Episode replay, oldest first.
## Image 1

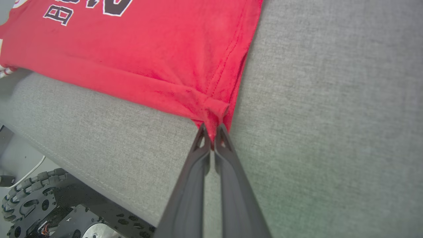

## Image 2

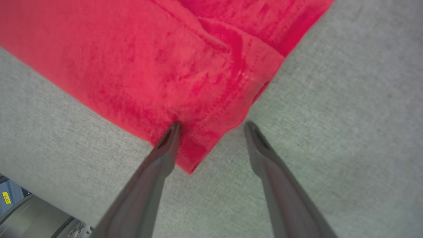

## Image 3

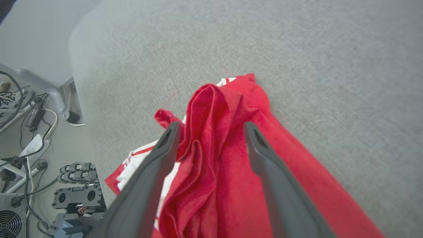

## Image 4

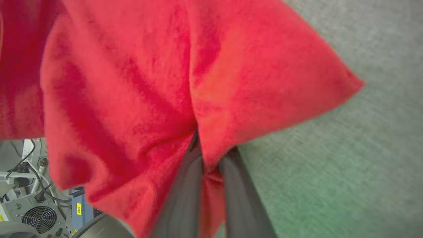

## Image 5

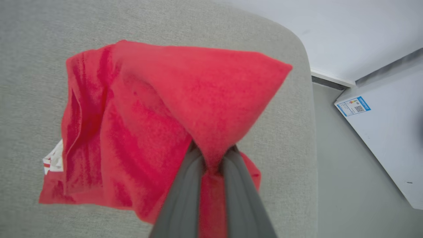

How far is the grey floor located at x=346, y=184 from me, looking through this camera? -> 66.7 centimeters.
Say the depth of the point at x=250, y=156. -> 21.8 centimeters.
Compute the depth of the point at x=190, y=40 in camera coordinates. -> 24.7 centimeters.
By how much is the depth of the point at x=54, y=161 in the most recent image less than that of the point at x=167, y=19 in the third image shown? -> 10.4 centimeters.
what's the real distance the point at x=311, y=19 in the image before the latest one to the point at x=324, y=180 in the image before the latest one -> 6.8 centimeters.
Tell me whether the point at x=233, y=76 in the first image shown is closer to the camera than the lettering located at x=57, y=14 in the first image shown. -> Yep.
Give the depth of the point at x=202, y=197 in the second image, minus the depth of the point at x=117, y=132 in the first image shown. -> -3.0 centimeters.
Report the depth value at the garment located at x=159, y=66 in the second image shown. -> 8.9 centimeters.
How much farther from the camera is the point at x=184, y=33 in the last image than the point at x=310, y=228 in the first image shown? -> 15.2 centimeters.
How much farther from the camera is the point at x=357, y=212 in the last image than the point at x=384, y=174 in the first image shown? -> 55.4 centimeters.
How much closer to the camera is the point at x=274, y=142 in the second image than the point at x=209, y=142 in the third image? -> 2.9 centimeters.
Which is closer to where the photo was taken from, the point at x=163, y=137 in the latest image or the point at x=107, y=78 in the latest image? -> The point at x=163, y=137 in the latest image.
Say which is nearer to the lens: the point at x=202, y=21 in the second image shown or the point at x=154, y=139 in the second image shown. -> The point at x=202, y=21 in the second image shown.
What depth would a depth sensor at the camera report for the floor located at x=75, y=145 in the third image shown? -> 67.6 centimeters.
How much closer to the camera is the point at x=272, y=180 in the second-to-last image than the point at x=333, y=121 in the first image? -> 2.1 centimeters.
